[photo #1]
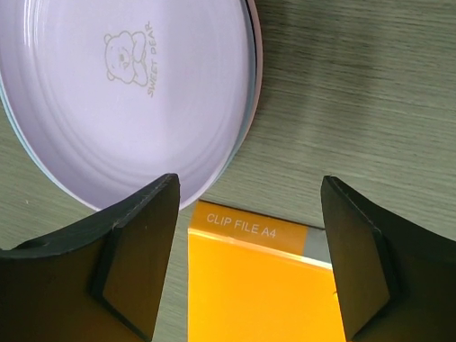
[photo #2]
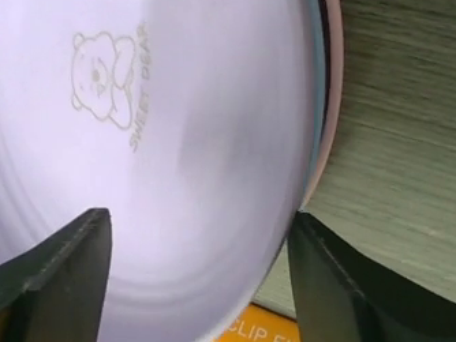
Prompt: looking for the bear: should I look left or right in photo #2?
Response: Left.

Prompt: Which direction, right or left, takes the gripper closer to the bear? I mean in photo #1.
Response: Left.

